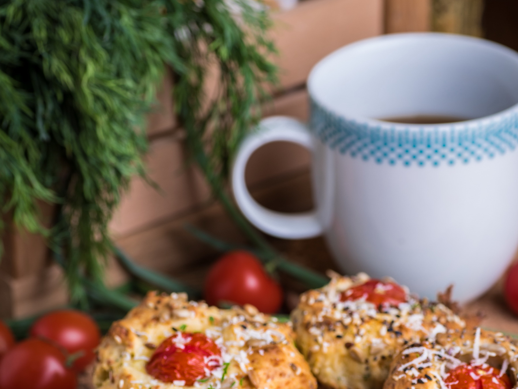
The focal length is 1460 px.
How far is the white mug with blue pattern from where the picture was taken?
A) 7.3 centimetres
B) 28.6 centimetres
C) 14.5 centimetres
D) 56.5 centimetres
D
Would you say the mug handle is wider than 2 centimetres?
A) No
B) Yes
B
